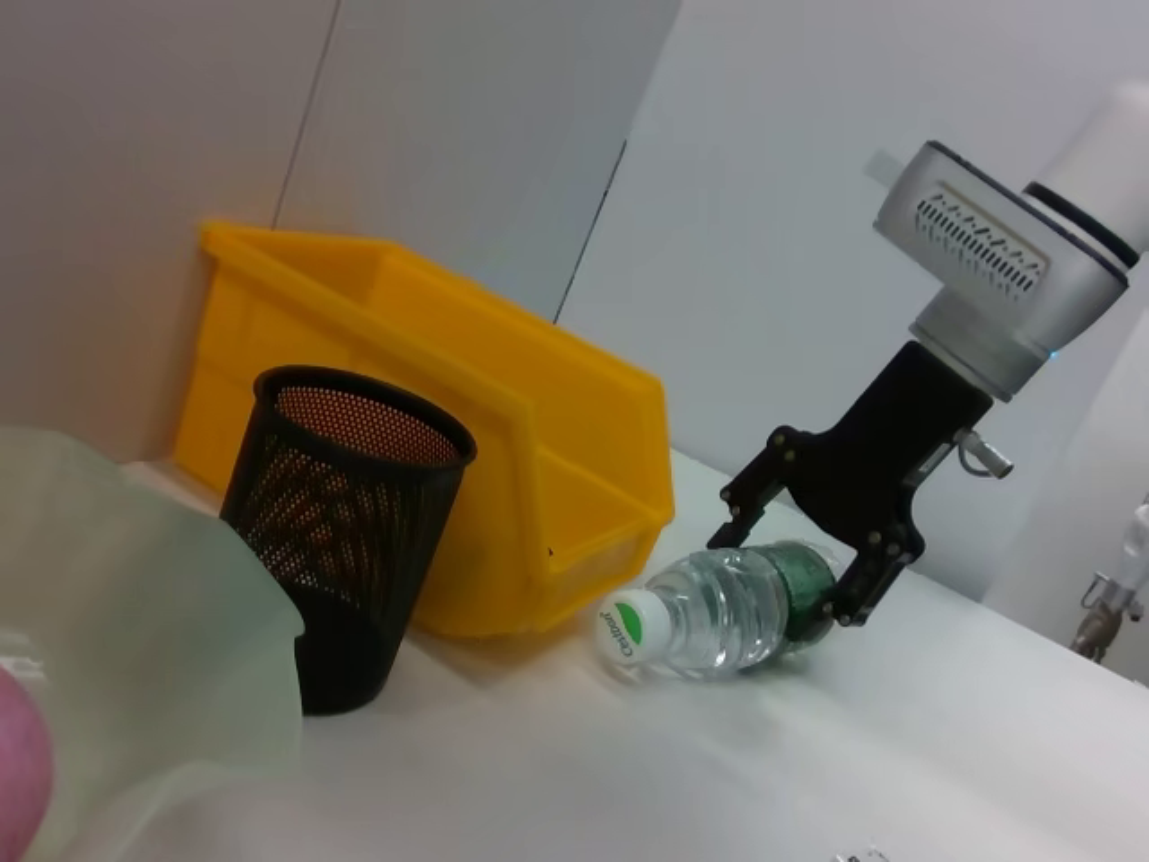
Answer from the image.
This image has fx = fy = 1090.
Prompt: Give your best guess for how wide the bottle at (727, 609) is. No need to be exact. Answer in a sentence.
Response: The real width of the bottle at (727, 609) is roughly 6 centimeters.

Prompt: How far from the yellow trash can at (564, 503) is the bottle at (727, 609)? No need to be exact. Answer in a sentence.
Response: The Euclidean distance from the bottle at (727, 609) to the yellow trash can at (564, 503) measures 10 centimeters.

